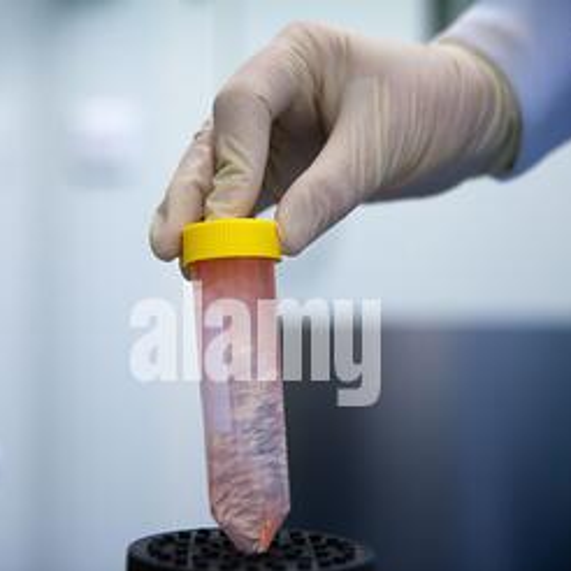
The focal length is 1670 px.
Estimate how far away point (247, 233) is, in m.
0.569
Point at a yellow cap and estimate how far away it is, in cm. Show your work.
Pixel: (230, 240)
Edges: (184, 242), (277, 237)
Span in pixels = sqrt((277 - 184)**2 + (242 - 237)**2) = 93 px
True span ~ 3.2 cm
Distance = focal length * true span / span in pixels = 1670 * 3.2 / 93 = 57.5 cm
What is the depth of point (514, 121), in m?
0.798
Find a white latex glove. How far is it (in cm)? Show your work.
Pixel: (342, 131)
Edges: (175, 177), (509, 89)
Span in pixels = sqrt((509 - 175)**2 + (177 - 89)**2) = 345 px
True span ~ 14.5 cm
Distance = focal length * true span / span in pixels = 1670 * 14.5 / 345 = 70.2 cm
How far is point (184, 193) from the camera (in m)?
0.633
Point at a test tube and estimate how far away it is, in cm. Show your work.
Pixel: (240, 374)
Edges: (228, 219), (254, 551)
Span in pixels = sqrt((254 - 228)**2 + (551 - 219)**2) = 333 px
True span ~ 11.5 cm
Distance = focal length * true span / span in pixels = 1670 * 11.5 / 333 = 57.7 cm
